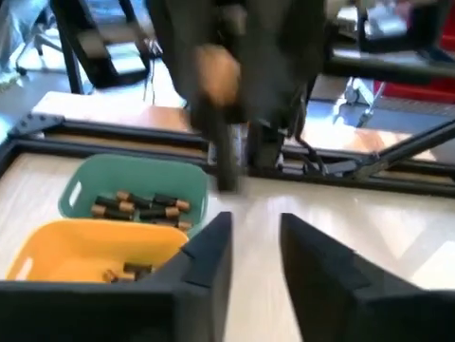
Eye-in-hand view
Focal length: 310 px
Moving the yellow tray located at (77, 248) horizontally to reach the black-and-copper Duracell battery located at (163, 199): right or left? Answer: Right.
The yellow tray located at (77, 248) needs to end up where the dark battery located at (120, 205) is; how far left/right, up/down and forward/back should it go by the camera's axes? Answer: 2.8 cm right, 4.0 cm up, 5.8 cm forward.
Which way — left or right — should the gripper slide to line up with the green tray located at (108, 174)? Answer: Left.
Moving the gripper 10 cm ahead, are its fingertips left short of the green tray located at (108, 174)? Answer: Yes.
Determine whether the green tray located at (108, 174) is down or up from the yellow tray located at (77, 248) in the image. Answer: Up.
gripper goes 58 cm forward, fingertips past the black-and-copper Duracell battery located at (163, 199)? Answer: Yes.
